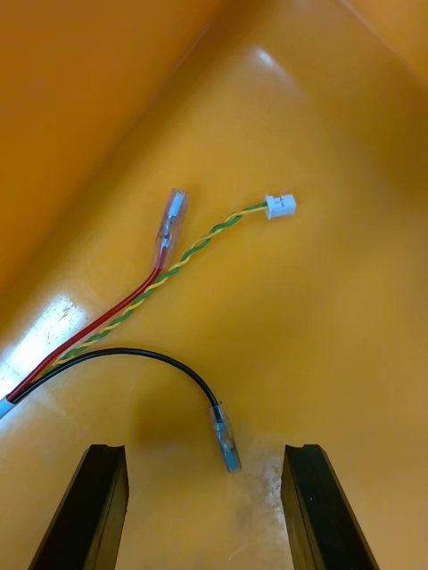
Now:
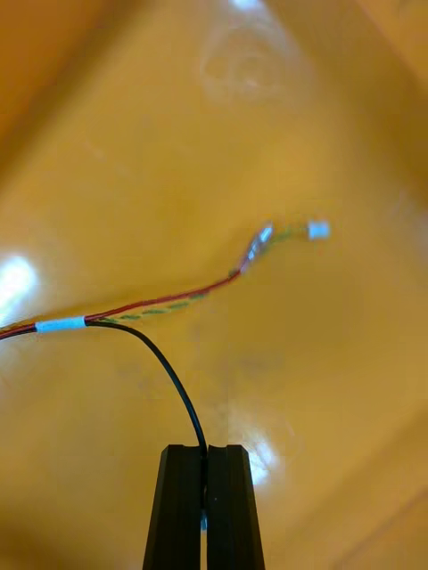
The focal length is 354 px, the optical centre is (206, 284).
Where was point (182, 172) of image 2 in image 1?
[224, 332]
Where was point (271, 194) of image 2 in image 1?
[342, 353]
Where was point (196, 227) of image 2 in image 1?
[244, 398]
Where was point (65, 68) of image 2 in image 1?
[74, 216]
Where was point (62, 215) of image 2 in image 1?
[74, 389]
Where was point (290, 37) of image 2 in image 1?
[363, 159]
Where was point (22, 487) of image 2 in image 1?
out of view
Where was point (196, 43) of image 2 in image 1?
[239, 174]
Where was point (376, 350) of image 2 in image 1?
out of view
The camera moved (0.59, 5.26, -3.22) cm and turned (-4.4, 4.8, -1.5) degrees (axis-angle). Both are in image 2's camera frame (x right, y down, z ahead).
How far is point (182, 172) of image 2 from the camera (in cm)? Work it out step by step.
Match in image 1: (224, 332)
Lens distortion: small
Without the rotation = (224, 332) rotated by (4.4, -4.8, 1.5) degrees = (193, 305)
Shift in y = 305 − 172 = 133 px
Pixels from centre = 305 − 284 = 21 px
Depth = (focal length × move down − pixels from centre × move ahead) ÷ shift = (354 × 5.26 − 21 × (-3.22)) ÷ 133 = (1862.04 − (-67.62)) ÷ 133 = 1929.66 ÷ 133 = 14.5 cm
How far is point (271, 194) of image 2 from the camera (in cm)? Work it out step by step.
Match in image 1: (342, 353)
Lens distortion: small
Without the rotation = (342, 353) rotated by (4.4, -4.8, 1.5) degrees = (306, 327)
Shift in y = 327 − 194 = 133 px
Pixels from centre = 327 − 284 = 43 px
Depth = (focal length × move down − pixels from centre × move ahead) ÷ shift = (354 × 5.26 − 43 × (-3.22)) ÷ 133 = (1862.04 − (-138.46)) ÷ 133 = 2000.5 ÷ 133 = 15.0 cm
